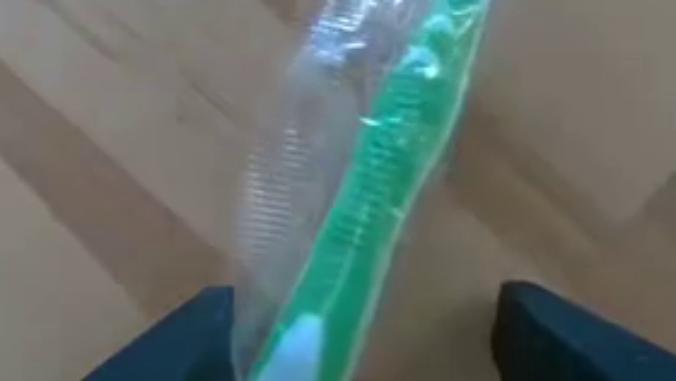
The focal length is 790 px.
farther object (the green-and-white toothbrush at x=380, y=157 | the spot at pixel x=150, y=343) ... The green-and-white toothbrush at x=380, y=157
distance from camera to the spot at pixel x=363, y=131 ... 11 cm
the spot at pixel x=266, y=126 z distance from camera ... 11 cm
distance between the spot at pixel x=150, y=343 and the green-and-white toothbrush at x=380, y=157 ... 4 cm
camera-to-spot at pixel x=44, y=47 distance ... 11 cm
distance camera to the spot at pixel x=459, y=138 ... 11 cm
